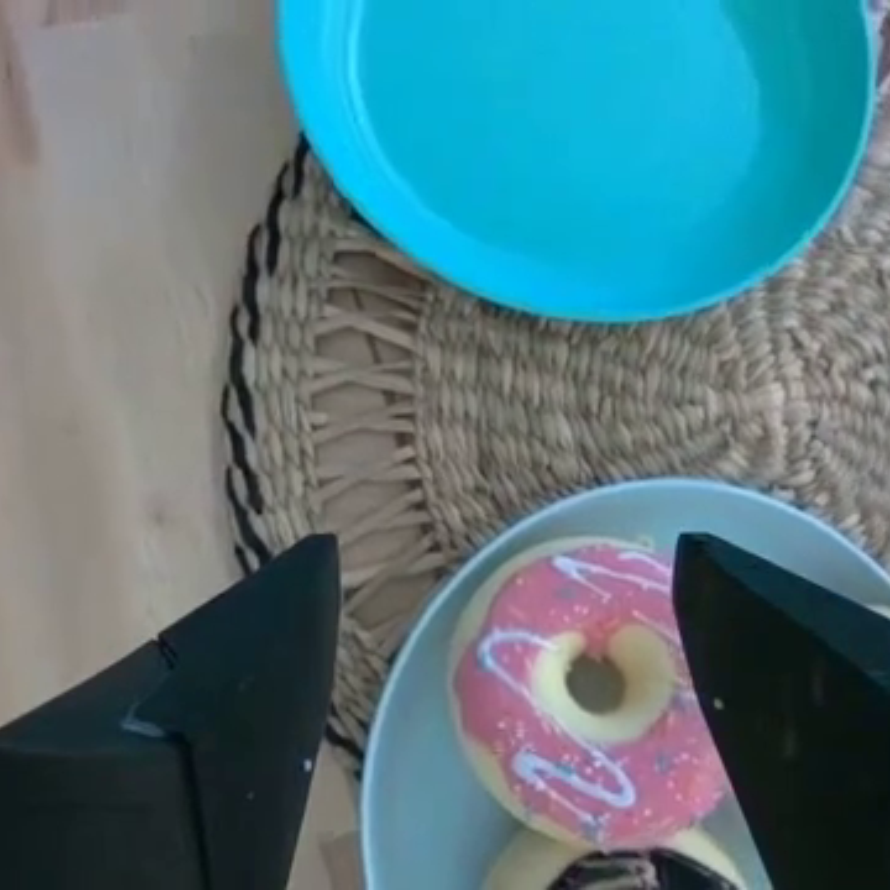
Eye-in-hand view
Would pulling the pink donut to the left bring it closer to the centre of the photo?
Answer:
Yes.
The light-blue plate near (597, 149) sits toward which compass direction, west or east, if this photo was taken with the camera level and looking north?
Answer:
East.
